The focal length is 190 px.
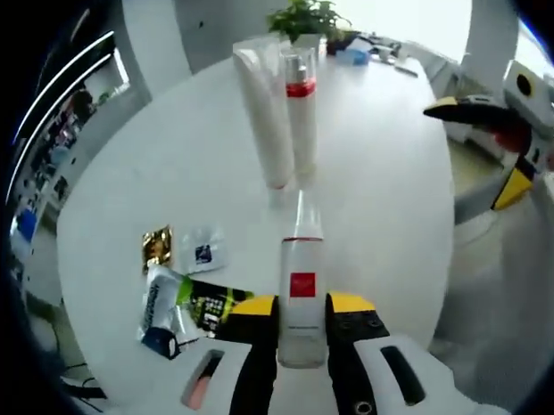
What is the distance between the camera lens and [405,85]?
447 mm

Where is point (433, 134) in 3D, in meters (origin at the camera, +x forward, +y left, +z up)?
(0.289, -0.340, 0.171)

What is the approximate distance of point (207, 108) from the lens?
17.47 inches

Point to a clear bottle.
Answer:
(301,298)

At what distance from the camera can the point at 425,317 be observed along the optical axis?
13.3 cm

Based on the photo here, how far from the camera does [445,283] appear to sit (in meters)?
0.14

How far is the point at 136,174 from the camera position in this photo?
0.34 meters

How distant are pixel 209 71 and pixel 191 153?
2.489ft

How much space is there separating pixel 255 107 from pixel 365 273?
0.619ft

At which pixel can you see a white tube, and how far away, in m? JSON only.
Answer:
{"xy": [265, 116], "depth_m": 0.134}

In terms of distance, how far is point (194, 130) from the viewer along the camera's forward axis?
381mm

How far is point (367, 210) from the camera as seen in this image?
21.6cm

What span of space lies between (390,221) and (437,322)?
0.14 meters

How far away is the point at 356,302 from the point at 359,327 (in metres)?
0.02

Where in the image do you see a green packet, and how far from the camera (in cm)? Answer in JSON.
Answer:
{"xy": [182, 294], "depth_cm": 18.8}

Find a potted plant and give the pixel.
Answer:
(303, 15)

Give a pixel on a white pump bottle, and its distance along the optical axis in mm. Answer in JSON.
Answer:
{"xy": [301, 111], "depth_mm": 173}

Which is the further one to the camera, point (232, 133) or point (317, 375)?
point (232, 133)

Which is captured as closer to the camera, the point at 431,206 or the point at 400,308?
the point at 400,308

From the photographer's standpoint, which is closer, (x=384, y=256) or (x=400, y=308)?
(x=400, y=308)

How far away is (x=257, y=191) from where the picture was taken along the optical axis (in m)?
0.26

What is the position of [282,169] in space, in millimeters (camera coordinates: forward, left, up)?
(191, -5, 39)
